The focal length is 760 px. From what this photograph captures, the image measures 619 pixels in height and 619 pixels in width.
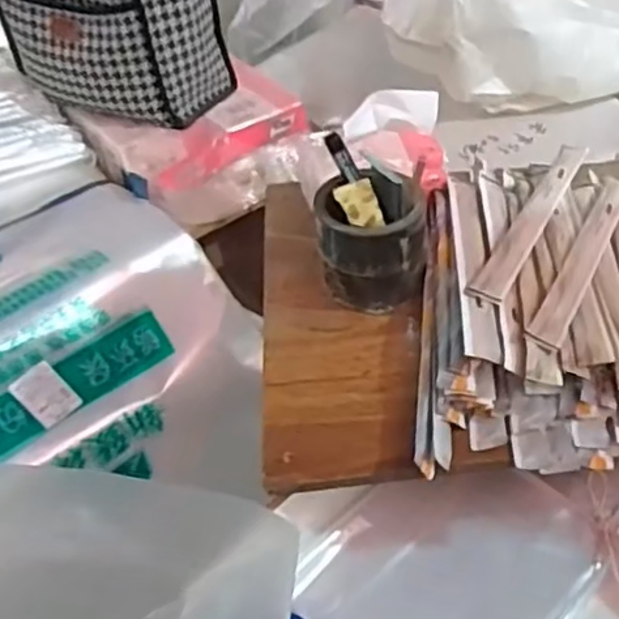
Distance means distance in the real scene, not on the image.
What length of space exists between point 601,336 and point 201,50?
797 millimetres

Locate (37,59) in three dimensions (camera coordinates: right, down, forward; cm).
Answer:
(-37.8, -35.6, 123.4)

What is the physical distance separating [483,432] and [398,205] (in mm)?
214

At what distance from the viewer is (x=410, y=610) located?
2.027 ft

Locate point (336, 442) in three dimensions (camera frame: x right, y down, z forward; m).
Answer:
(0.024, 0.105, 0.598)

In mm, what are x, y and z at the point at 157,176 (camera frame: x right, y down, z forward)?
(-202, -181, 1149)

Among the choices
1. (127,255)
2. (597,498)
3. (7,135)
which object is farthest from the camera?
(7,135)

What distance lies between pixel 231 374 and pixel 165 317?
11.3cm

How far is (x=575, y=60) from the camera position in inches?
56.87

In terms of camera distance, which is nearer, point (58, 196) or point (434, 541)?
point (434, 541)

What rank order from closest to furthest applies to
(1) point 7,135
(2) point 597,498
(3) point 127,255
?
(2) point 597,498 → (3) point 127,255 → (1) point 7,135

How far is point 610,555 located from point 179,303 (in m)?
0.659

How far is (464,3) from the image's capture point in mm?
1351

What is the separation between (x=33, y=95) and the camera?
1.245 metres

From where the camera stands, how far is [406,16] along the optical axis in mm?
1537

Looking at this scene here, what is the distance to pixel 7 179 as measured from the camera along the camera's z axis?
1.165 m

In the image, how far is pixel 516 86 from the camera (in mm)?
1472

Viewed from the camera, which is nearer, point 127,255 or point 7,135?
point 127,255

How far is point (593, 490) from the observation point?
652mm

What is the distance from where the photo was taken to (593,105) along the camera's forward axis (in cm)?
148.6

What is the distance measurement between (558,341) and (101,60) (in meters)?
0.836

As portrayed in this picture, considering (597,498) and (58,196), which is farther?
(58,196)

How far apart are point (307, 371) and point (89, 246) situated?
527 millimetres
